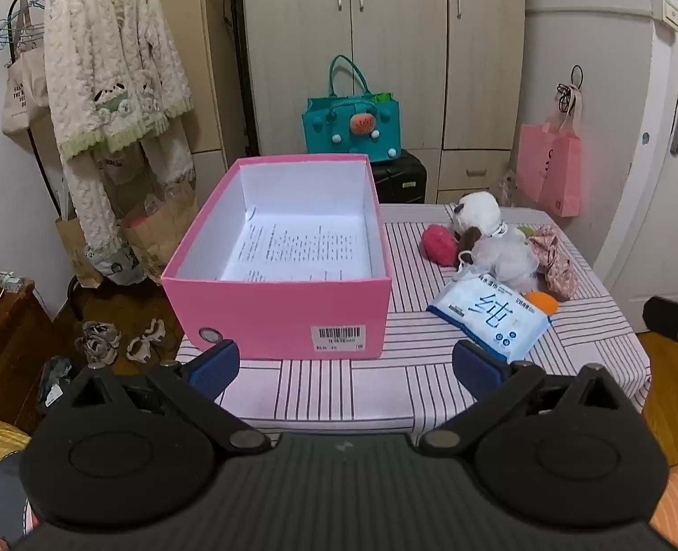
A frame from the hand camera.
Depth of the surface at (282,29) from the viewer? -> 85.1 centimetres.
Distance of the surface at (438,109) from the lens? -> 109.5 centimetres.
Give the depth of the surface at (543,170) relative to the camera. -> 94.2 centimetres.
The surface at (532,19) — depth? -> 84.4 centimetres.
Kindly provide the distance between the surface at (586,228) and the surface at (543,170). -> 25.0 centimetres.
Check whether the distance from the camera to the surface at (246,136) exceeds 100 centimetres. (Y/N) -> Y.
